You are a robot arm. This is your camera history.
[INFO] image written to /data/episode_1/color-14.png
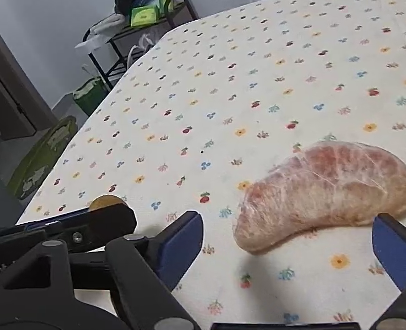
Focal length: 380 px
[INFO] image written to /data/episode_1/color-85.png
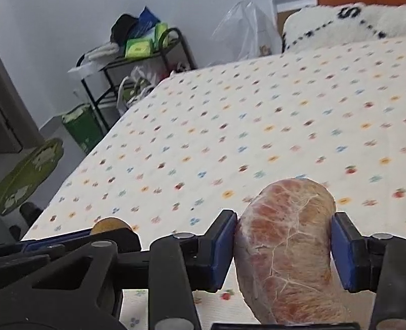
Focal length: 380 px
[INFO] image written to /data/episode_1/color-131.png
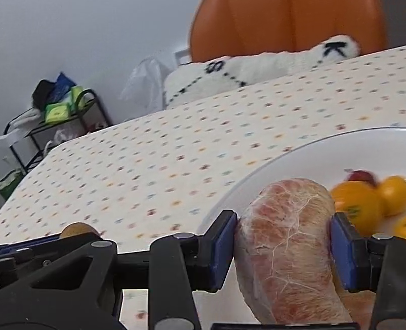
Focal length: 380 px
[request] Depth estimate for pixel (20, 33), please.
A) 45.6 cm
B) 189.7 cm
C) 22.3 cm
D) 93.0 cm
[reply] B
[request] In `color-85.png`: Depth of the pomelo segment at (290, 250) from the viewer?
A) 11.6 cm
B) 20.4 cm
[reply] A
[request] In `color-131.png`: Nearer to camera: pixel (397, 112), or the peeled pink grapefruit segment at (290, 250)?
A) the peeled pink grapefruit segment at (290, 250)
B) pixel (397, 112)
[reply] A
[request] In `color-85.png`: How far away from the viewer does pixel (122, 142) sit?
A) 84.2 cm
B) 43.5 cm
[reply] B
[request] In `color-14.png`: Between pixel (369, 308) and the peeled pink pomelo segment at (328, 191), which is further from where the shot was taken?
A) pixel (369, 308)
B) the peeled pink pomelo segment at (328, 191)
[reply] B
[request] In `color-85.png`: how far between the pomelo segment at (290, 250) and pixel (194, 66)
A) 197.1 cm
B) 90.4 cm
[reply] A
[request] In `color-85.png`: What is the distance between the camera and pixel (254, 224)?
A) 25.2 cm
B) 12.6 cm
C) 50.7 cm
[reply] B
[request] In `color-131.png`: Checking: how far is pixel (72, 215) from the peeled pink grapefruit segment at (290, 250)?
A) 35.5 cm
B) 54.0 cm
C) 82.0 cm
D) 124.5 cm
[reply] A
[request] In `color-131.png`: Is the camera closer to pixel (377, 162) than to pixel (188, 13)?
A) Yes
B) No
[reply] A
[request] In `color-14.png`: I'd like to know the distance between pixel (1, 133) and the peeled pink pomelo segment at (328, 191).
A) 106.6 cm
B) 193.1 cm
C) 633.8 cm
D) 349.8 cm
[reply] D
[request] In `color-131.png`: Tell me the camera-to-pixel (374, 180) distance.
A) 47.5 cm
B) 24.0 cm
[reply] B
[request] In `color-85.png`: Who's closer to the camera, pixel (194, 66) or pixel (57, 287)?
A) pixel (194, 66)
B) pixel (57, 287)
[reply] B
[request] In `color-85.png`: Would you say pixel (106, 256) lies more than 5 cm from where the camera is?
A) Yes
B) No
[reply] A
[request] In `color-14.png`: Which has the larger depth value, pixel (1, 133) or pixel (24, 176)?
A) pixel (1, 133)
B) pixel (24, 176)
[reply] A
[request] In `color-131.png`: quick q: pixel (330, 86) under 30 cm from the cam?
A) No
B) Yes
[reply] A
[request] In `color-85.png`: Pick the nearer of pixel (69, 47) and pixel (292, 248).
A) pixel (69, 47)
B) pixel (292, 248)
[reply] B
